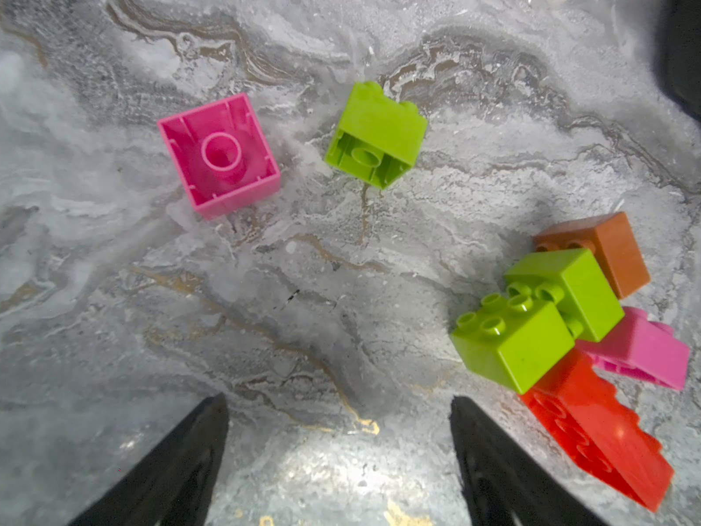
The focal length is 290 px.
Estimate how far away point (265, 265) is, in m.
0.125
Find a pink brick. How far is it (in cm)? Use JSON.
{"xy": [638, 351], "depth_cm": 12.4}
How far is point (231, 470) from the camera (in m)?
0.115
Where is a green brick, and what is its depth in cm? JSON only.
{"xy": [562, 276], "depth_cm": 11.9}
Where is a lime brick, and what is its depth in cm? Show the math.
Location: (375, 147)
Opposite edges: (340, 118), (418, 154)
Span in the image = sqrt((418 - 340)**2 + (154 - 118)**2) = 86 px
True span ~ 3.1 cm
Depth = focal length * true span / span in the image = 290 * 3.1 / 86 = 10.5 cm
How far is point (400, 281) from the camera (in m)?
0.137
